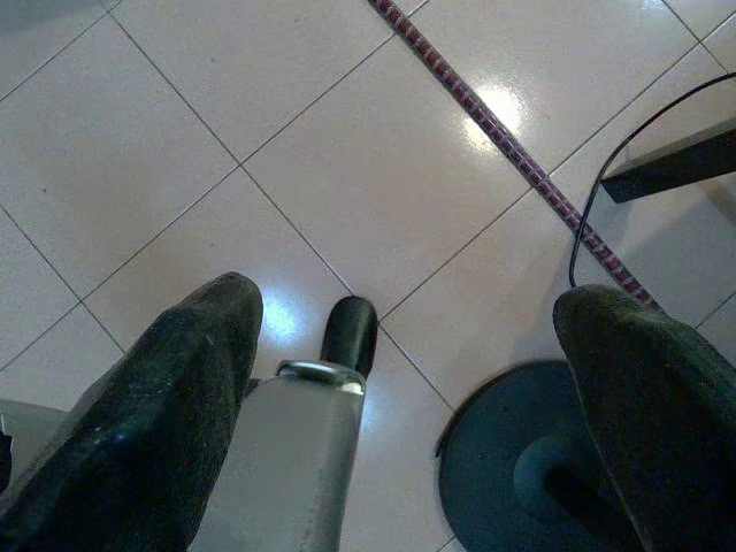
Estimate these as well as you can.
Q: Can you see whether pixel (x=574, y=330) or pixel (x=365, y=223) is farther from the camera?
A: pixel (x=365, y=223)
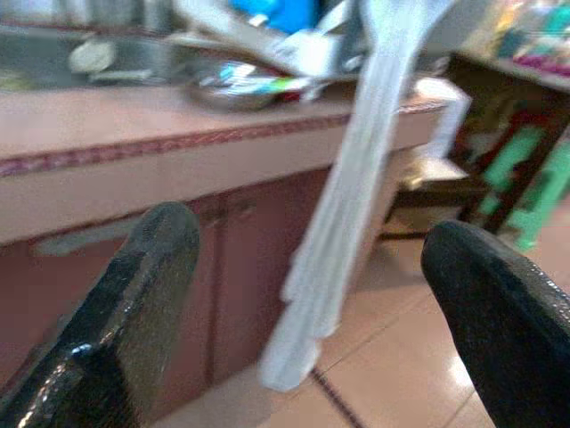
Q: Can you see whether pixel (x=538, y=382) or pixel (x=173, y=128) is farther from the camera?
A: pixel (x=173, y=128)
